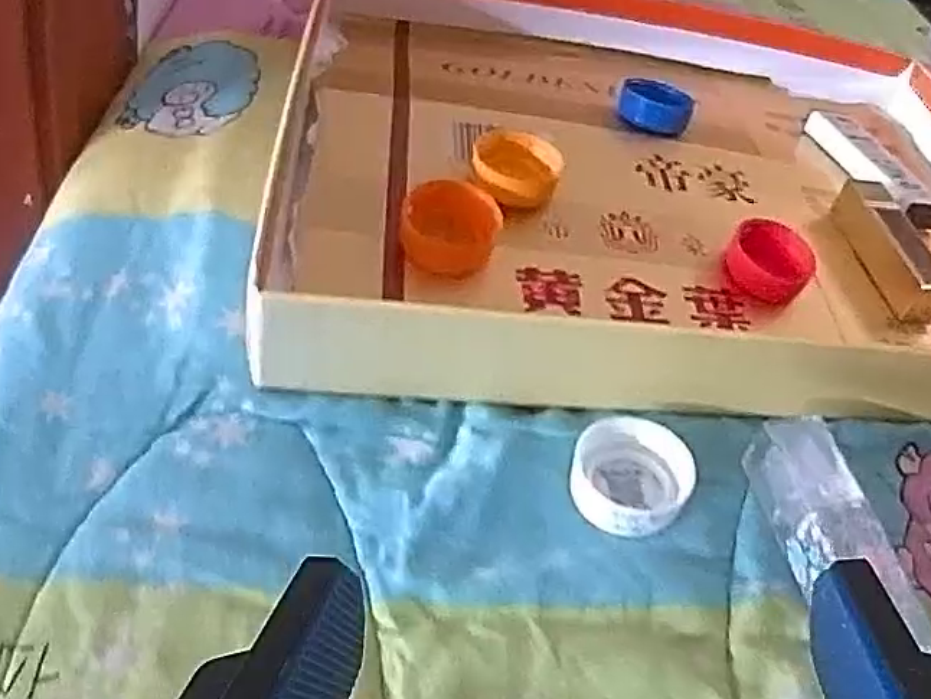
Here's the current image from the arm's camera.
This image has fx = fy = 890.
Prompt: Trimming the image upward from its lower edge, which of the blue cap seen at (657,105) or the white cap seen at (633,476) is the last to be trimmed off?
Response: the blue cap

Prompt: In a left-to-right scan of the image, is the white cap seen at (633,476) met after or before the midpoint?
Response: after

